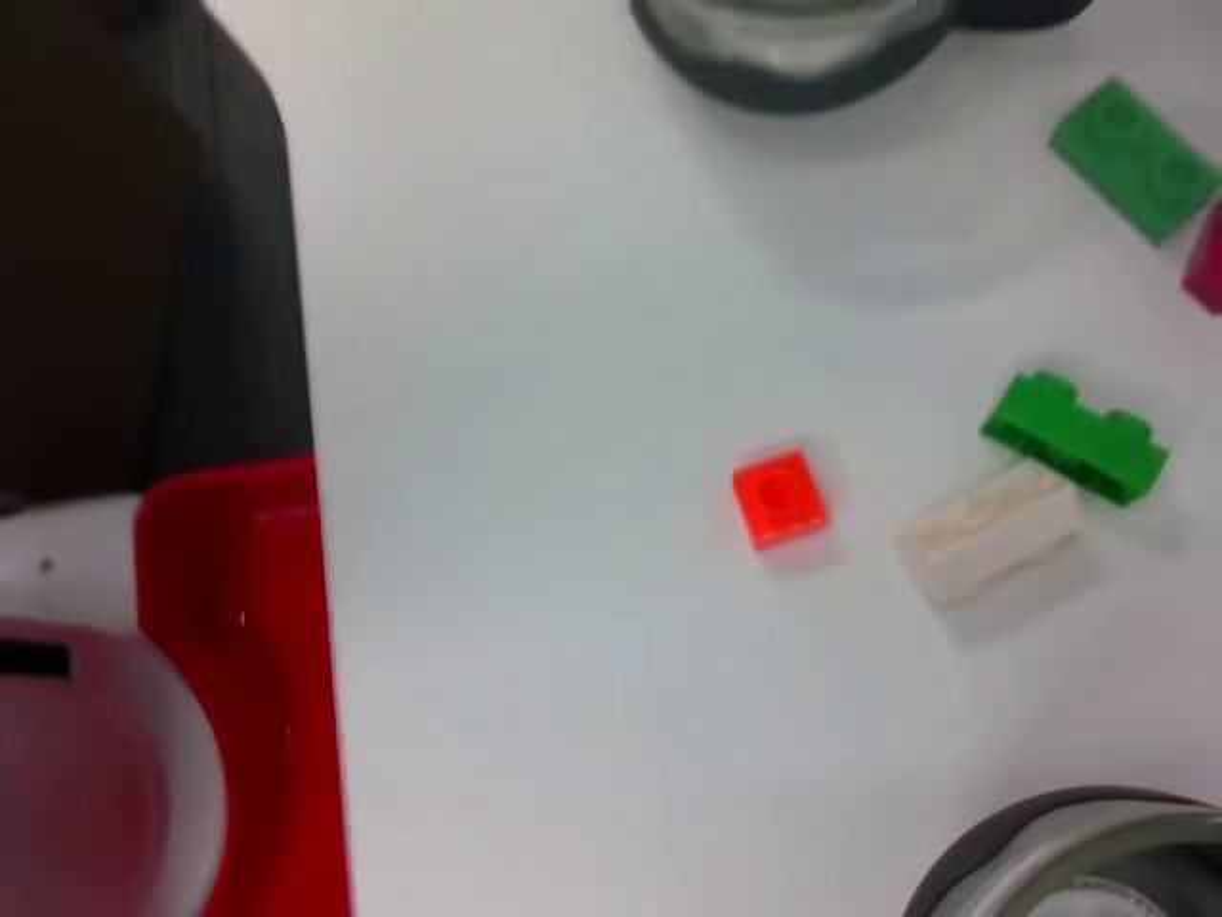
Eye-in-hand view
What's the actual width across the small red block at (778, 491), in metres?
About 0.015 metres

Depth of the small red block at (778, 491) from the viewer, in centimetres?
About 23.4 centimetres

